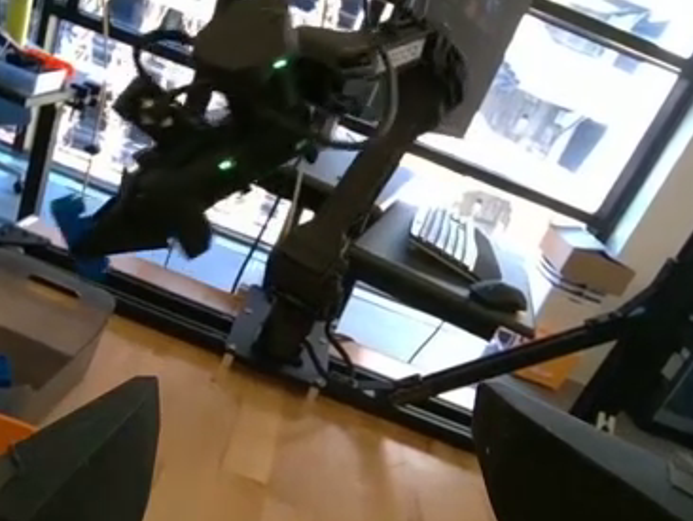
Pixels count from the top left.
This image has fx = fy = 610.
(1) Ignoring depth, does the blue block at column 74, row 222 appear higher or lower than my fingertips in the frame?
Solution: The blue block at column 74, row 222 is higher in the frame.
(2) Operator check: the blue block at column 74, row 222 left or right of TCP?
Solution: Left for the blue block at column 74, row 222.
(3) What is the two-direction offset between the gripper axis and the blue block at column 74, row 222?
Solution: You'd move 6.4 in left and 2.0 in down.
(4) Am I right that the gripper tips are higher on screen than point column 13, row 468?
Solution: Yes.
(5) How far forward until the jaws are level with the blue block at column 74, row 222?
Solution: Estimated 15.0 in.
